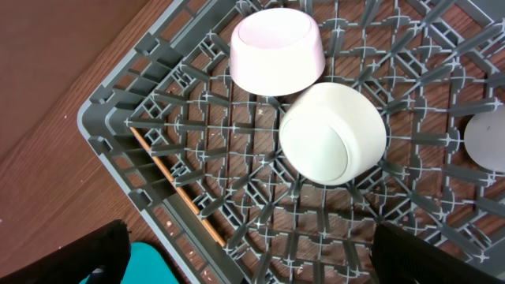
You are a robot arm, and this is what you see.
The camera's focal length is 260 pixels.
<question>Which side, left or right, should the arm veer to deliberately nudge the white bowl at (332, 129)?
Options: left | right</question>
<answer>right</answer>
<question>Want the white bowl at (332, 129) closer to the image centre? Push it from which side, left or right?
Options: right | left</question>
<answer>right</answer>
